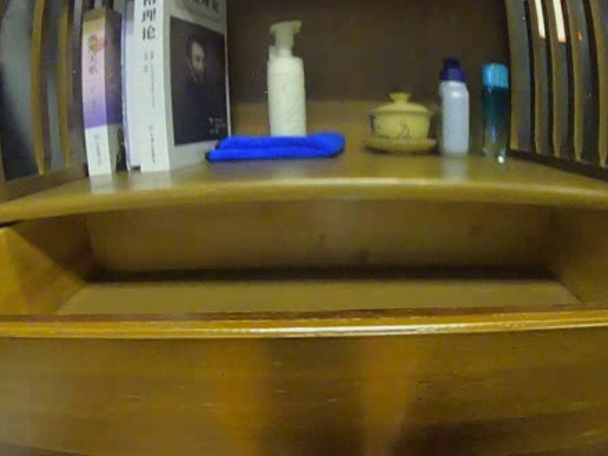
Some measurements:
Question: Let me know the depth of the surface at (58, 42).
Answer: 41.4 centimeters.

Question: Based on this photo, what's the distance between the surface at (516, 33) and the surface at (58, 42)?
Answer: 56.5 centimeters.

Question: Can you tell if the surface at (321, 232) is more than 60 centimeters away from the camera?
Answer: No.

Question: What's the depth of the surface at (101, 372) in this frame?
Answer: 13.7 centimeters.

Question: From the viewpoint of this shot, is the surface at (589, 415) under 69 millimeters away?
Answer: No.

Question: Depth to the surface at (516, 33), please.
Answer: 52.7 centimeters.

